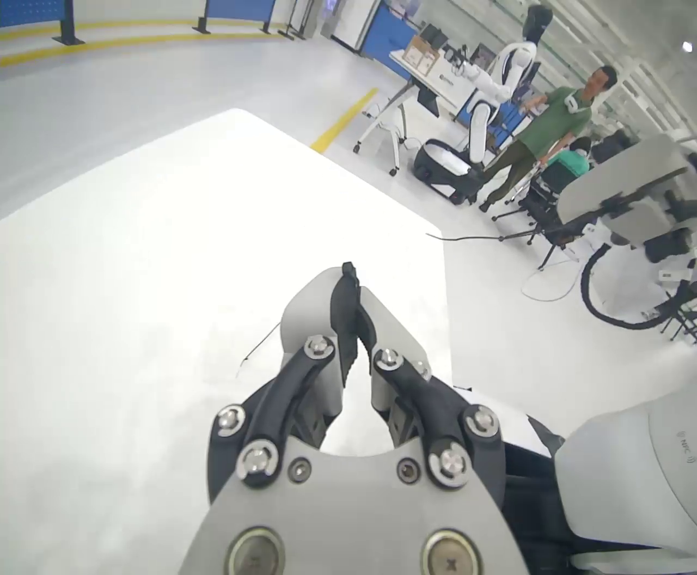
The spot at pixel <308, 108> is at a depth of 239.9 cm.
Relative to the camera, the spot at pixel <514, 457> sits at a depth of 69.1 cm.
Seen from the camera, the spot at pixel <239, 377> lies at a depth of 26.9 cm.
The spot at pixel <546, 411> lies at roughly 156.7 cm from the camera.
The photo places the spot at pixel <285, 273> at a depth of 37.7 cm.
